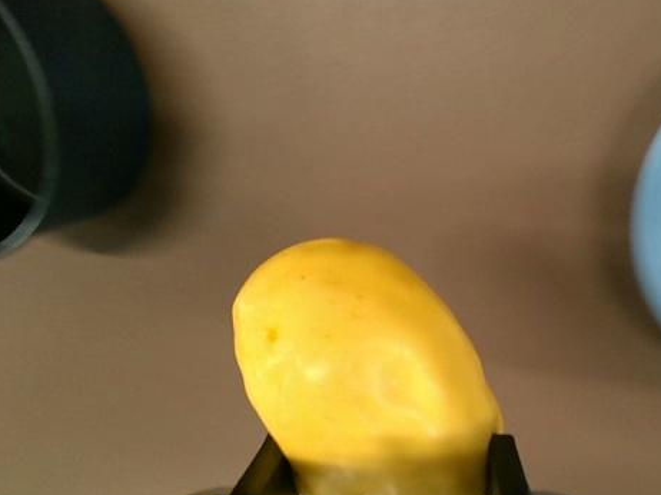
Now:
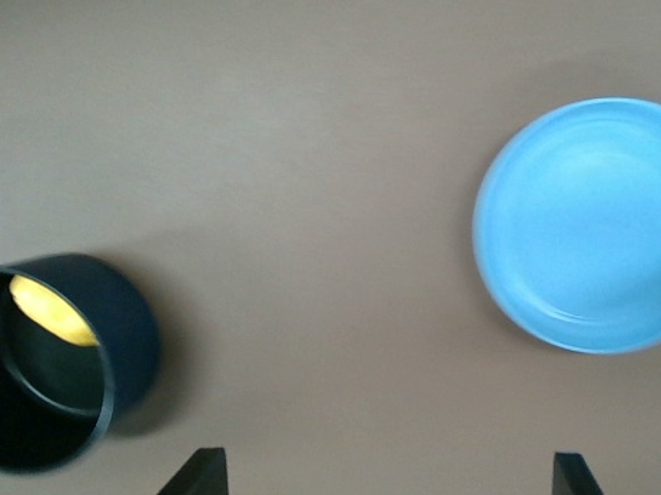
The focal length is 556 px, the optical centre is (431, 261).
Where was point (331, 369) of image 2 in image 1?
hidden
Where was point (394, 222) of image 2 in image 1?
[528, 80]
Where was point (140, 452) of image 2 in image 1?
[93, 271]
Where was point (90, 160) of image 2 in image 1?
out of view
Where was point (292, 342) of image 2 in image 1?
[322, 202]
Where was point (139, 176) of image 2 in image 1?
out of view
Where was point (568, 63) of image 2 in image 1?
out of view
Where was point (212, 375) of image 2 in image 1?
[205, 208]
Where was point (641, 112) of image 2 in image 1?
out of view
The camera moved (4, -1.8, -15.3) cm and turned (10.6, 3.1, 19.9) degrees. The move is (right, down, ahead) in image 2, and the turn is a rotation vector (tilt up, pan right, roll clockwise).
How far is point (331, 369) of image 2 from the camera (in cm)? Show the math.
Same point in image 1: hidden, so can't triangulate
Depth ≈ 49.2 cm
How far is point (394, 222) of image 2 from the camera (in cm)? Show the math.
Same point in image 1: (528, 80)
Lens distortion: small
With the camera's turn undone = (528, 80) rotated by (-10.6, -3.1, -19.9) degrees = (447, 171)
Disparity in x = 447 − 394 = 53 px
Pixels from centre = 447 − 431 = 16 px
Depth = (focal length × move right − pixels from centre × move ahead) / disparity = (556 × 4 − 16 × (-15.3)) / 53 = (2224 − (-244.8)) / 53 = 2468.8 / 53 = 46.6 cm
